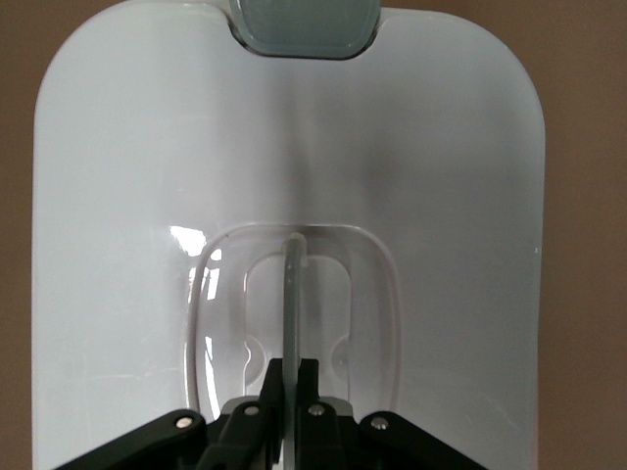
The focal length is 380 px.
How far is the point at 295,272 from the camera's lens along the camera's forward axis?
0.549 ft

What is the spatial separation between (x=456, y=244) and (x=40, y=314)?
21.9 centimetres

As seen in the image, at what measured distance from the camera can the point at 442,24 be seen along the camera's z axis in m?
0.201

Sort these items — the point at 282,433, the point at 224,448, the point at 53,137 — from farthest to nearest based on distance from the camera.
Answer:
the point at 53,137
the point at 282,433
the point at 224,448

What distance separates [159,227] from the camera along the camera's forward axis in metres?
0.196

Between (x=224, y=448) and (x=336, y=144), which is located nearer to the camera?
(x=224, y=448)

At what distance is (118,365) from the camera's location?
0.631 feet

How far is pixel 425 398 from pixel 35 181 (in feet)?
0.760

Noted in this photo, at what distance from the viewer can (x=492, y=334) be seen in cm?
21.2

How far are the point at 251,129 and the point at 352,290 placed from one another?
0.327 ft

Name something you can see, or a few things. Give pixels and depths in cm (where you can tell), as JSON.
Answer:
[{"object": "lid", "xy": [126, 196], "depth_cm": 19.3}, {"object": "thin clear handle", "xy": [292, 295]}]

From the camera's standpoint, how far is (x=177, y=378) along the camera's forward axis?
196 mm

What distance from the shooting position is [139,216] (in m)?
0.194

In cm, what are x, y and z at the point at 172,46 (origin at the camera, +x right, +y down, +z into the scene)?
(-7.4, -9.9, 19.3)

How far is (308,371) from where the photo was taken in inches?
5.87

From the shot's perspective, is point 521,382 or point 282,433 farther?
point 521,382

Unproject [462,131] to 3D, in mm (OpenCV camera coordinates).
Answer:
(79, -58, 205)

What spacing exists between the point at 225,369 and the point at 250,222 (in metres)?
0.077
